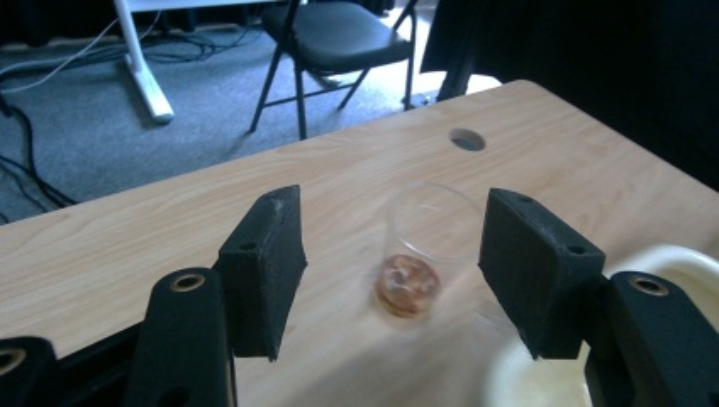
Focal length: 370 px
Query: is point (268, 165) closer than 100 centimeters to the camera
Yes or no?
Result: yes
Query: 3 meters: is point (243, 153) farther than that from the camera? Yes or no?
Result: no
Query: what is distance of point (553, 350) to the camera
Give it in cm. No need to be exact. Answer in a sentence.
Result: Point (553, 350) lies at roughly 8 centimeters from the camera.
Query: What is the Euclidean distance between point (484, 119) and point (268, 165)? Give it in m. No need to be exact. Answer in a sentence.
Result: distance from point (484, 119) to point (268, 165) is roughly 0.32 meters
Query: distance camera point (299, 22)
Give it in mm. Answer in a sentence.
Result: From where the picture was taken, point (299, 22) is about 1052 millimeters away.
